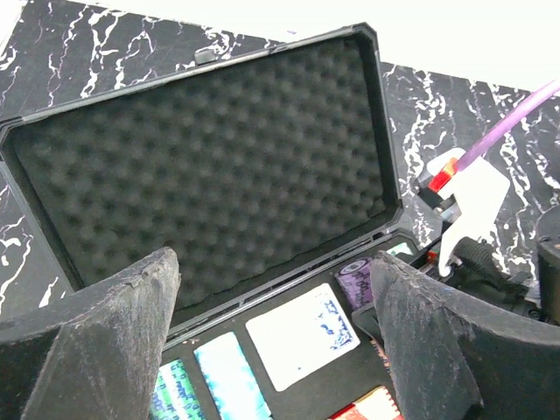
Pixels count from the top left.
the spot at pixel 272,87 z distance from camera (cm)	34.8
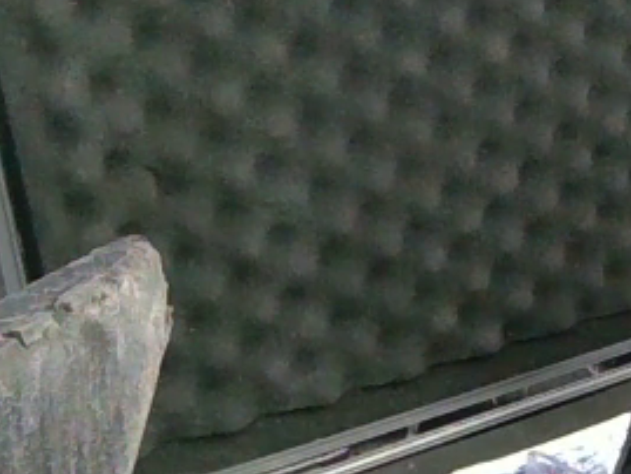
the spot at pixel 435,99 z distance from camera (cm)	35.4
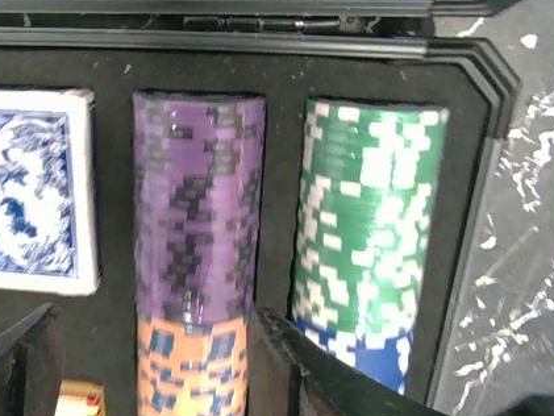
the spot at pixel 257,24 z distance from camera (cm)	16.3
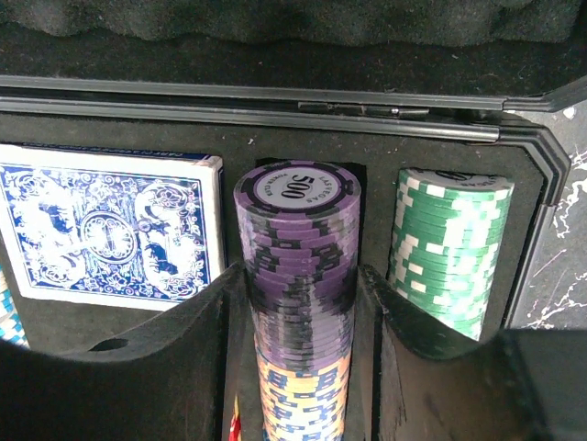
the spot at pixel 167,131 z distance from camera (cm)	14.4
